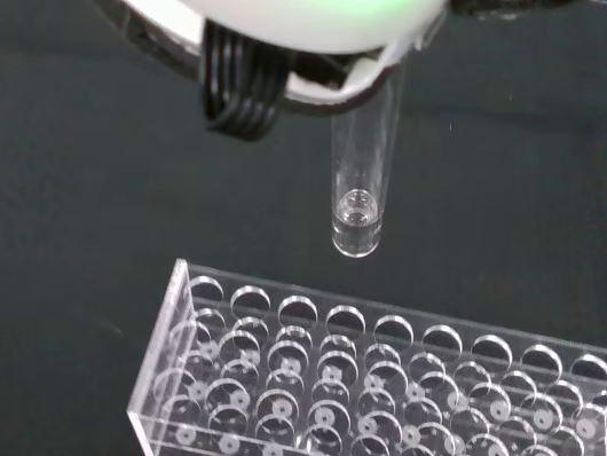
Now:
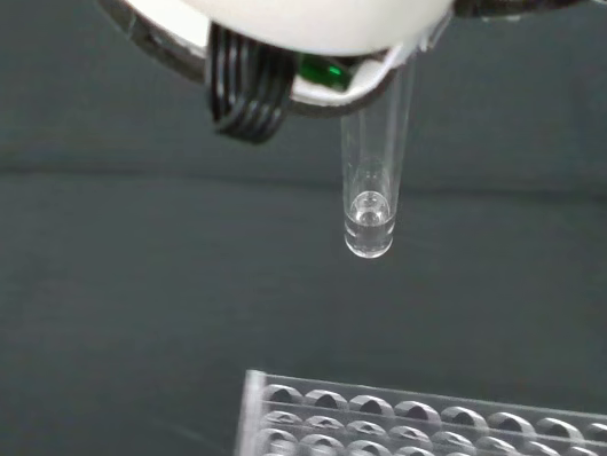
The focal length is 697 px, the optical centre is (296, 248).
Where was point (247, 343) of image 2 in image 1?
[178, 234]
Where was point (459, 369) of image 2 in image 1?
[400, 280]
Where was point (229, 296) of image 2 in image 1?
[164, 184]
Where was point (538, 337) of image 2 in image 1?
[489, 255]
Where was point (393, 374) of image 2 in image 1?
[329, 279]
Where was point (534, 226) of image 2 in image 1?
[502, 141]
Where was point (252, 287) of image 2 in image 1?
[190, 177]
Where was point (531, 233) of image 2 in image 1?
[498, 147]
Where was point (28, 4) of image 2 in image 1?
out of view
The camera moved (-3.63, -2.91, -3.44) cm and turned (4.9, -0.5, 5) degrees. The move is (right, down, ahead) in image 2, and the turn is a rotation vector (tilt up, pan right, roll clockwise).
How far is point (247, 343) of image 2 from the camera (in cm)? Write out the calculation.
Same point in image 1: (178, 234)
Lens distortion: small
Without the rotation = (178, 234) rotated by (-4.9, 0.5, -5) degrees = (186, 304)
Parallax in x = 186 − 247 = -61 px
Pixels from centre = 186 − 296 = -110 px
Depth = (focal length × move right − pixels from centre × move ahead) ÷ parallax = (697 × (-3.63) − (-110) × (-3.44)) ÷ (-61) = (-2530.11 − 378.4) ÷ (-61) = -2908.51 ÷ (-61) = 47.7 cm
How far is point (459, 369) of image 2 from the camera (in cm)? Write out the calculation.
Same point in image 1: (400, 280)
Lens distortion: small
Without the rotation = (400, 280) rotated by (-4.9, 0.5, -5) degrees = (412, 331)
Parallax in x = 412 − 459 = -47 px
Pixels from centre = 412 − 296 = 116 px
Depth = (focal length × move right − pixels from centre × move ahead) ÷ parallax = (697 × (-3.63) − 116 × (-3.44)) ÷ (-47) = (-2530.11 − (-399.04)) ÷ (-47) = -2131.07 ÷ (-47) = 45.3 cm
